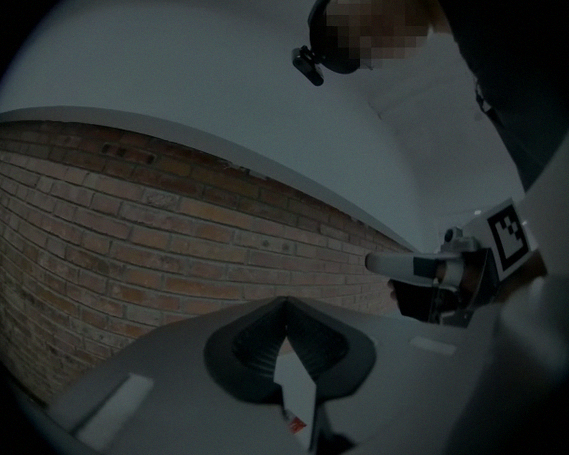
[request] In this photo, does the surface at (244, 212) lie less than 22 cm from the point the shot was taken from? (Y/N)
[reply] N
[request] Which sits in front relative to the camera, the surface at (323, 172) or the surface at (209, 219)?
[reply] the surface at (209, 219)
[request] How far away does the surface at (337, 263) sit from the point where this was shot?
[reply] 65.5 cm
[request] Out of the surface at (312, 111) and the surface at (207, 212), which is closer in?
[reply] the surface at (207, 212)
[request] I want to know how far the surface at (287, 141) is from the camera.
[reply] 39.6 cm
